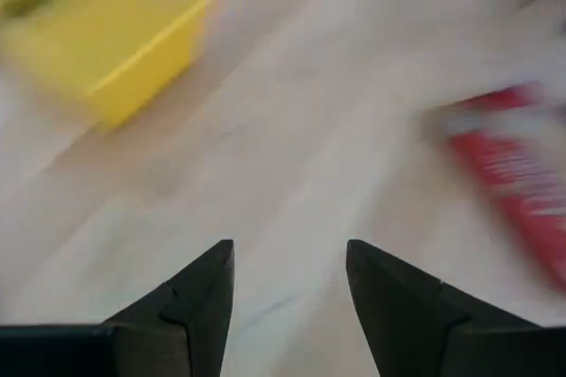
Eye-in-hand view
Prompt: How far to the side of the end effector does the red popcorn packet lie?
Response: Looks like 18.1cm to the right.

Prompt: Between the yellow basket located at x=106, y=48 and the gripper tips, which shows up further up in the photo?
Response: In the photo, the yellow basket located at x=106, y=48 appears further up.

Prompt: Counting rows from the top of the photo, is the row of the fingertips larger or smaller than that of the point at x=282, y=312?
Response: The row number is smaller for the fingertips.

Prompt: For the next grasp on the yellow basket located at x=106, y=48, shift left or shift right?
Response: Easy: left.

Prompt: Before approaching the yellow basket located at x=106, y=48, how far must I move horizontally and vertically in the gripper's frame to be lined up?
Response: Go 12.7cm to the left and 7.1cm up.

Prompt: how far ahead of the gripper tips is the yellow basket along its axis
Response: The yellow basket is 18.5cm ahead.

